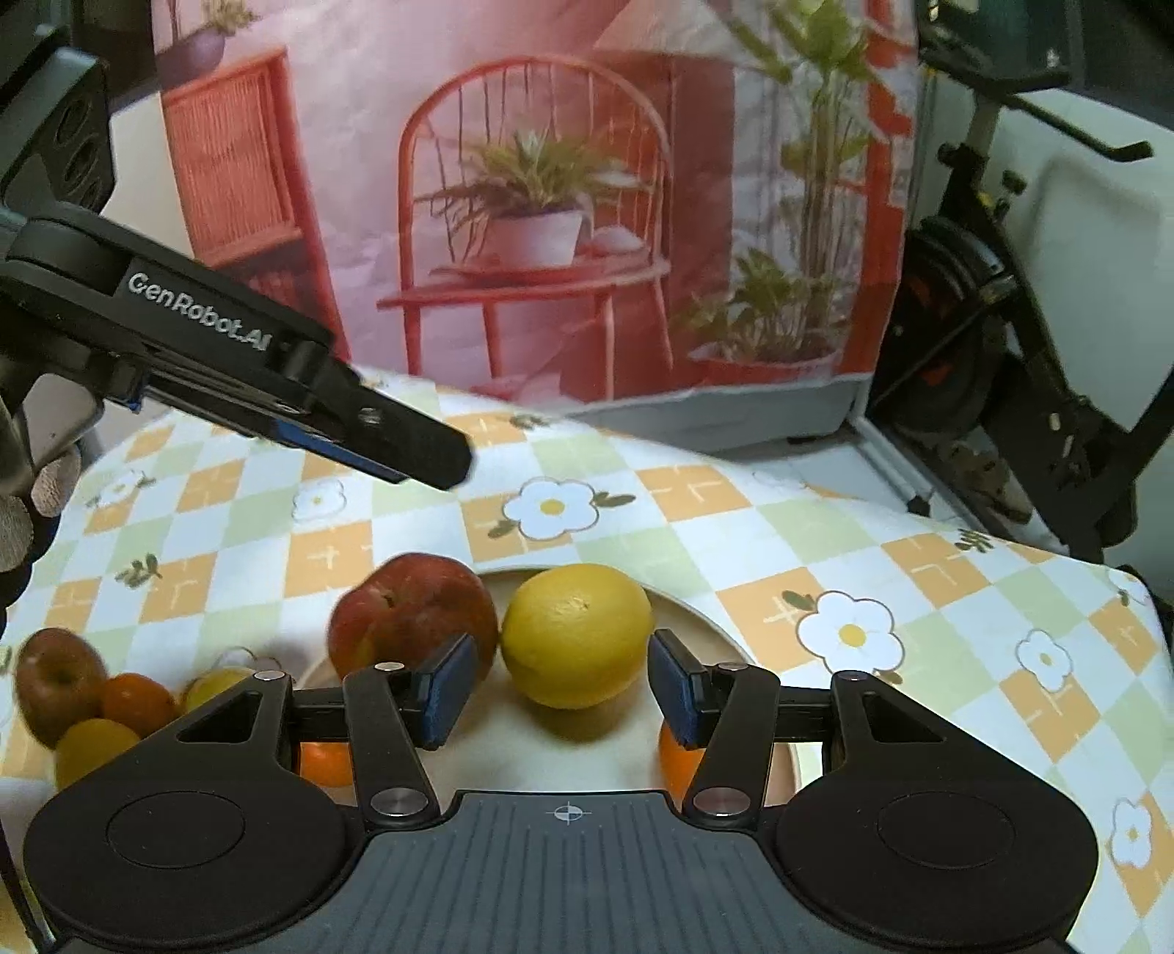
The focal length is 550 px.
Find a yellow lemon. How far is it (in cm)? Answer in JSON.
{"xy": [577, 627], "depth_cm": 18.3}
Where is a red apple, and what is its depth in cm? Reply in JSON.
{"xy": [417, 601], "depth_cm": 18.5}
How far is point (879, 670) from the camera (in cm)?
21.3
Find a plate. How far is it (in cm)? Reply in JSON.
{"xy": [507, 743], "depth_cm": 20.1}
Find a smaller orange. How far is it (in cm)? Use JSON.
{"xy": [136, 700], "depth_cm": 18.6}
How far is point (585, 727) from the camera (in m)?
0.203
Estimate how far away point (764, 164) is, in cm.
71.0
